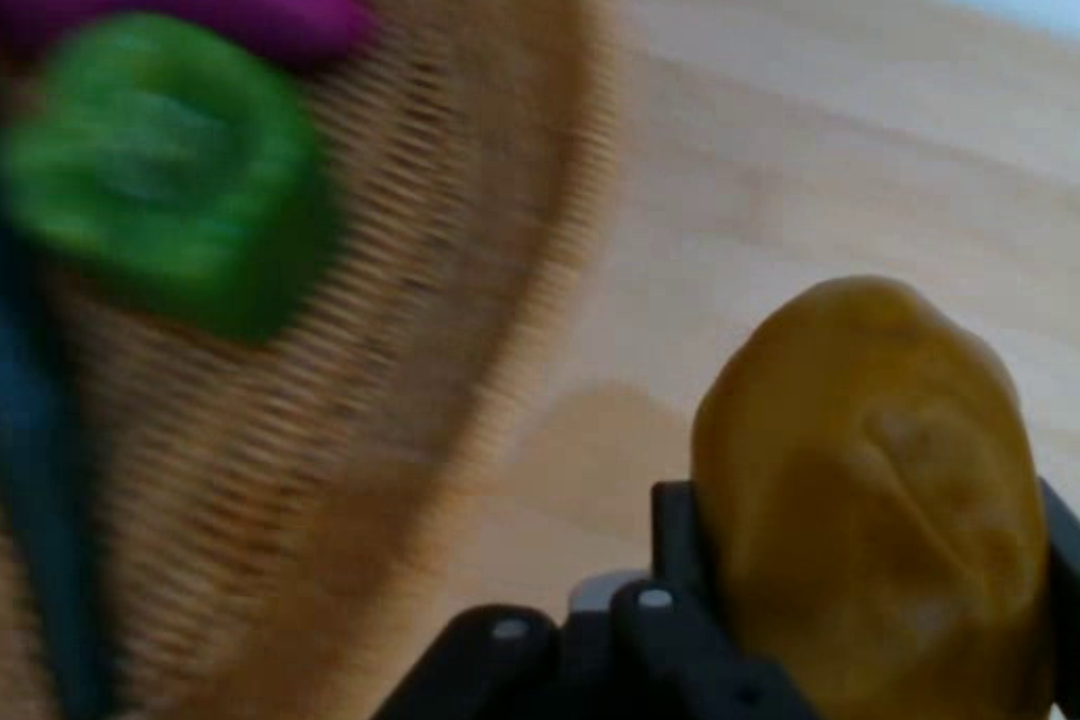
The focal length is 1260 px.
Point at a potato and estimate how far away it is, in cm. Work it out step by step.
Pixel: (880, 499)
Endpoints: (701, 518), (1044, 507)
Span in pixels = √((1044 − 701)² + (518 − 507)²) = 343 px
True span ≈ 4.1 cm
Distance = focal length × true span ÷ span in pixels = 1260 × 4.1 ÷ 343 = 15.1 cm
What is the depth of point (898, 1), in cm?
41.2
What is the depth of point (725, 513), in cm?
15.7
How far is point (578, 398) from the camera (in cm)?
38.1
